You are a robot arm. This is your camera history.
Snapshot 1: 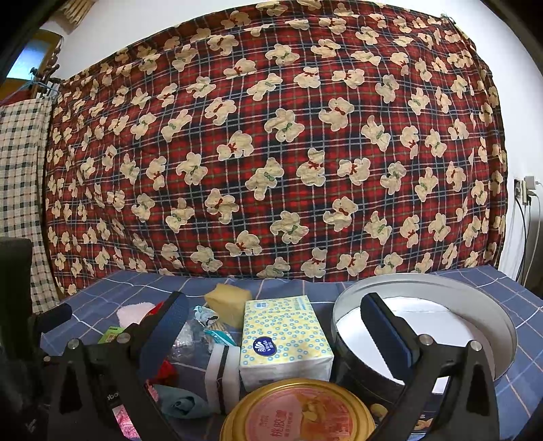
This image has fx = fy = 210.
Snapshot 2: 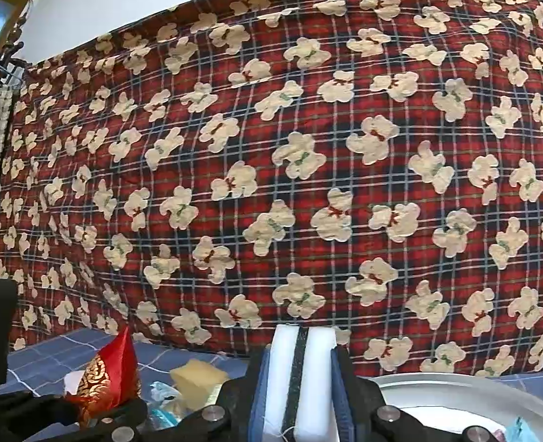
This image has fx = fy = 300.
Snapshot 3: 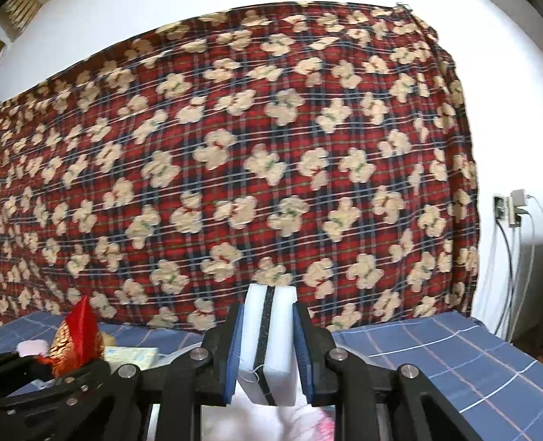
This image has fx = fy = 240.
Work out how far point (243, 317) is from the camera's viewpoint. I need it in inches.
4.3in
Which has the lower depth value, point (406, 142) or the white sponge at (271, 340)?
The white sponge at (271, 340)
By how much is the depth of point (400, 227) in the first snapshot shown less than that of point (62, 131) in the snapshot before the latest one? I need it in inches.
7.2in
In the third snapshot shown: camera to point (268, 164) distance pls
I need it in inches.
17.3in
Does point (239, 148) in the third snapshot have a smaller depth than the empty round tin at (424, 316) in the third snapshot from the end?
Nope
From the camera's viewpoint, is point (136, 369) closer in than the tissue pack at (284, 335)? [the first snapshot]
Yep
